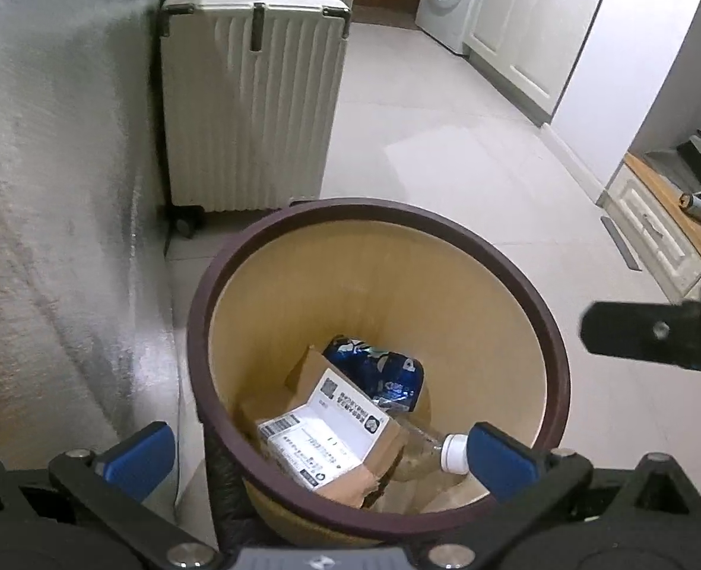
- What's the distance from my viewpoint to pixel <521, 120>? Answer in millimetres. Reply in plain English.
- Relative to the camera, pixel <521, 120> sits at a depth of 1836 mm.
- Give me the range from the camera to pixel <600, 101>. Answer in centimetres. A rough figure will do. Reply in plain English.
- From the viewpoint of this photo, pixel <600, 101> is 140 cm away.
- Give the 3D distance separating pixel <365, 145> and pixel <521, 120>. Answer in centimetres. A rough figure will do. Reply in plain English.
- The estimated distance from pixel <521, 120> to pixel <365, 145> is 92 cm.
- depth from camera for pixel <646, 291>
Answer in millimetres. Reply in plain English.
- Relative to the camera, pixel <646, 291> sits at a depth of 1208 mm.
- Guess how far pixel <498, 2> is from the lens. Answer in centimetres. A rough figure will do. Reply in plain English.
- Pixel <498, 2> is at a depth of 185 cm.
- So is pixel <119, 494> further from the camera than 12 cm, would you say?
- no
